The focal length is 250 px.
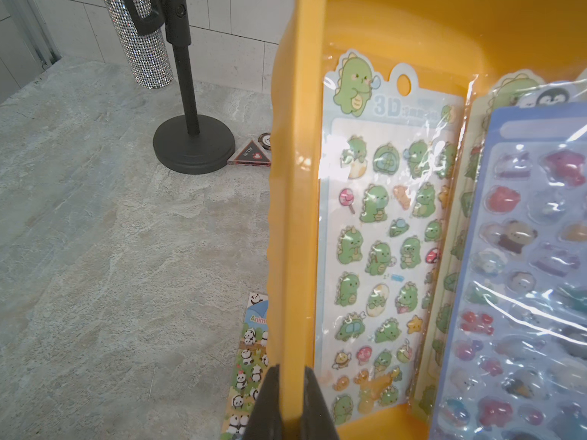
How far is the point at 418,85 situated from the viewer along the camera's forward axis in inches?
5.41

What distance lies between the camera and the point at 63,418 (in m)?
0.180

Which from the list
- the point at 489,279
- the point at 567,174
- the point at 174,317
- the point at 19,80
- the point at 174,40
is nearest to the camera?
the point at 567,174

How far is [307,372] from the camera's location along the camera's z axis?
81mm

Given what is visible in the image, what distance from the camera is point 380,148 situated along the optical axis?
136mm

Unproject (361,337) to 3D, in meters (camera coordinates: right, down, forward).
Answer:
(0.042, 0.069, 0.155)

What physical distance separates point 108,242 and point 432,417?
31.7 centimetres

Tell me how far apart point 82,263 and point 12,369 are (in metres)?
0.089

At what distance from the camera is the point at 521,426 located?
0.429 ft

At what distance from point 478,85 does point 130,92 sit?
1.574 feet

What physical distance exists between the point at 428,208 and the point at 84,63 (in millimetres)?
595

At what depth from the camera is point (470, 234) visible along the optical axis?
14.2cm

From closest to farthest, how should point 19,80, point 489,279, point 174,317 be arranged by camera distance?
point 489,279 → point 174,317 → point 19,80

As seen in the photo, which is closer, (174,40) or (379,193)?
(379,193)

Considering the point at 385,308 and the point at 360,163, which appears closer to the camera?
the point at 360,163

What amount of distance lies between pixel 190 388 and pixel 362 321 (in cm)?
15.1

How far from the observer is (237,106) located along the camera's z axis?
440 millimetres

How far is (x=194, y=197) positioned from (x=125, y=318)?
14.3cm

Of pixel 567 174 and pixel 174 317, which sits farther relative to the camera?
pixel 174 317

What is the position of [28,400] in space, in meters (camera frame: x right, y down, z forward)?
(-0.196, 0.125, 0.183)

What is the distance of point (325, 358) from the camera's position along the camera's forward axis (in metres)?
0.148

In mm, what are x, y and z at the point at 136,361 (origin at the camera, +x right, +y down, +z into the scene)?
(-130, 110, 207)

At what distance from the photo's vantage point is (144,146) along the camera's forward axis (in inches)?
13.95
